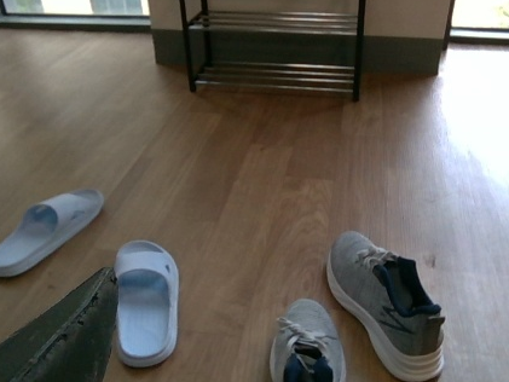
- Which one is more in the foreground, the grey sneaker at x=376, y=284 or the rack at x=333, y=79? Reply in plain English.
- In this photo, of the grey sneaker at x=376, y=284 and the rack at x=333, y=79, the one closer to the camera is the grey sneaker.
- How long is the grey sneaker at x=376, y=284 from one end to the other? No need to be exact. Reply in plain English.
- Lengthwise, the grey sneaker at x=376, y=284 comes in at around 0.25 m.
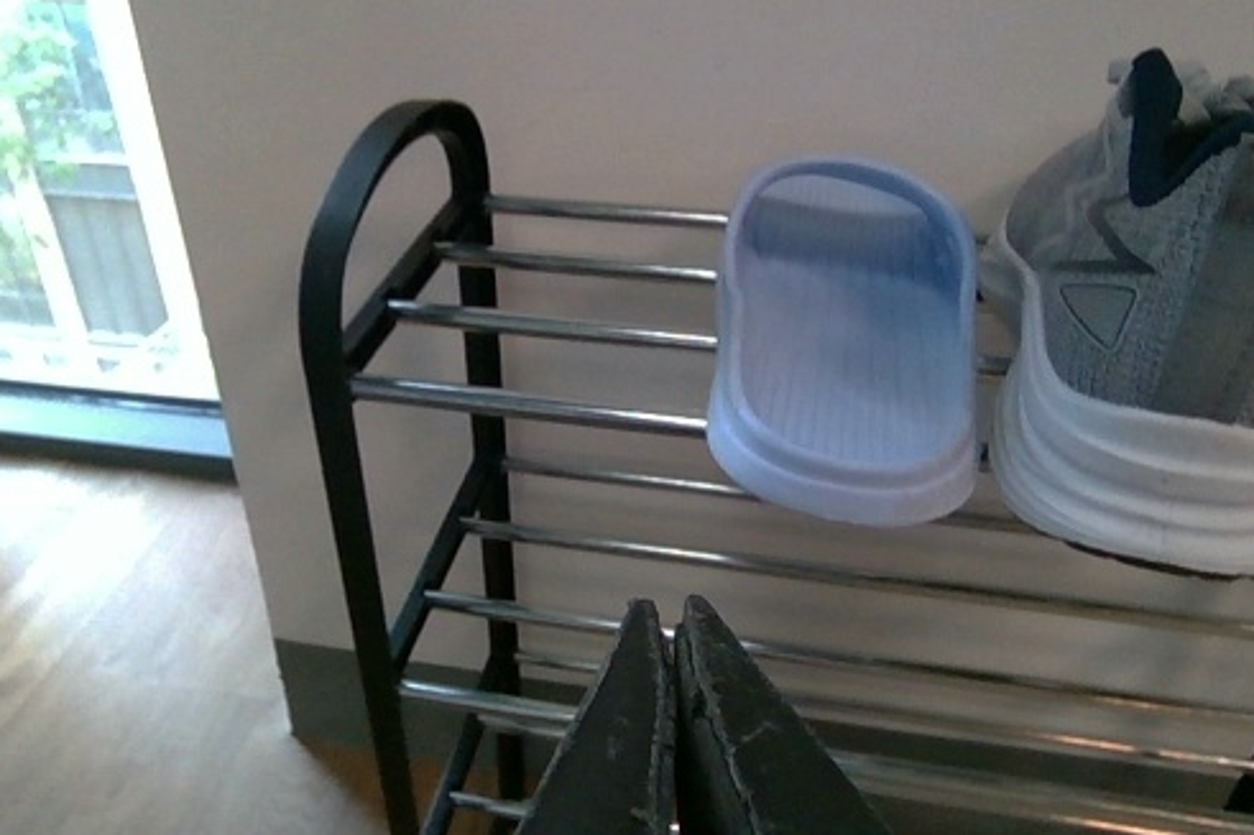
- Which one is more in the foreground, the pale blue slide at x=838, y=412 or the sneaker at x=1163, y=271? Reply in plain English.
- In this photo, of the pale blue slide at x=838, y=412 and the sneaker at x=1163, y=271, the one closer to the camera is the sneaker.
